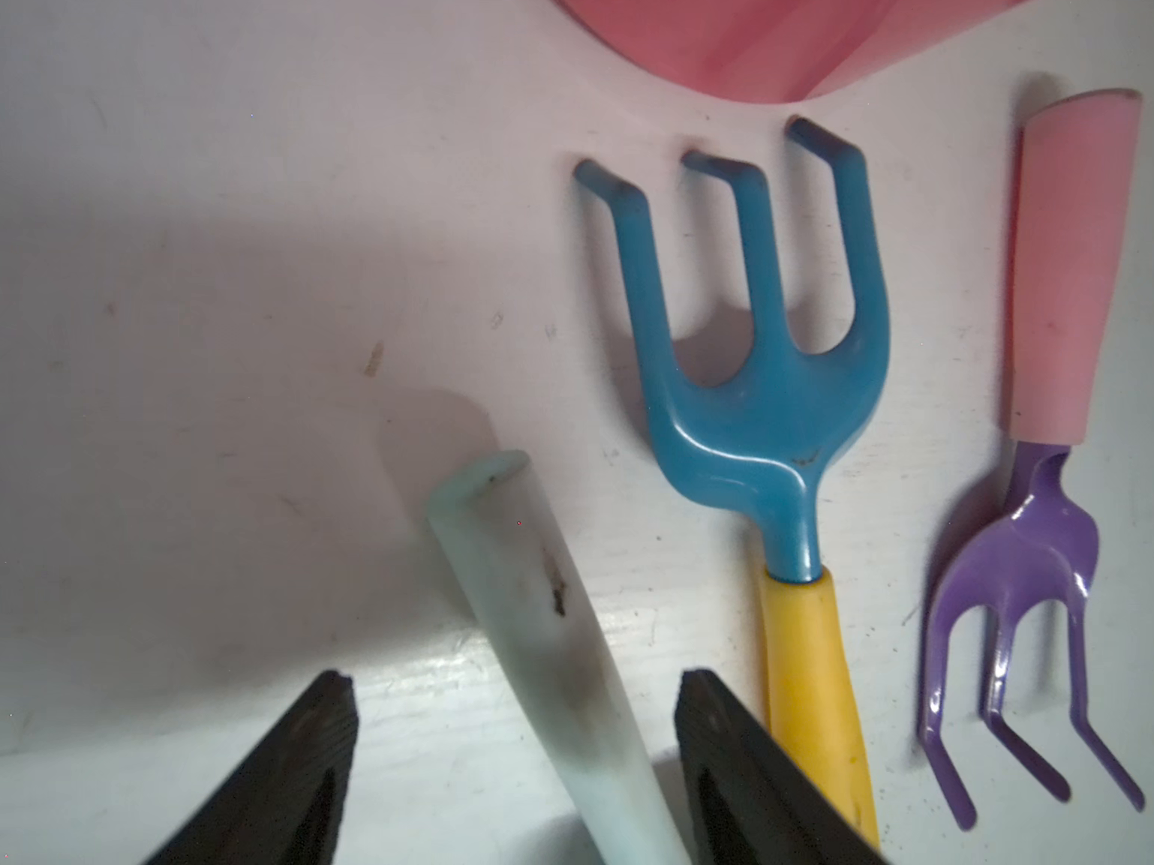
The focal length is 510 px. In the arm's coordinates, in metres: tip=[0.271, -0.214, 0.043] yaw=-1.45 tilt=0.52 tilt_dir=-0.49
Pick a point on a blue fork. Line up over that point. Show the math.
Blue fork: at (749, 438)
Spot straight below the gripper: (507, 667)
Offset right in the picture: about 0.060 m
Offset up in the picture: about 0.041 m
Picture right, in the arm's axes = (cos(yaw), sin(yaw)) = (cos(-1.45), sin(-1.45)) = (0.121, -0.993)
Picture up, in the arm's axes = (-sin(yaw), cos(yaw)) = (0.993, 0.121)
Move = offset right * picture right + offset up * picture up = 0.060 * (0.121, -0.993) + 0.041 * (0.993, 0.121) = (0.048, -0.055) m
Goal = tip + move = (0.271, -0.214) + (0.048, -0.055) = (0.319, -0.269) m
Distance to move = sqrt(0.048^2 + (-0.055)^2) = 0.073 m
Lined up already (within 0.02 m)? 0.073 >= 0.02, so no
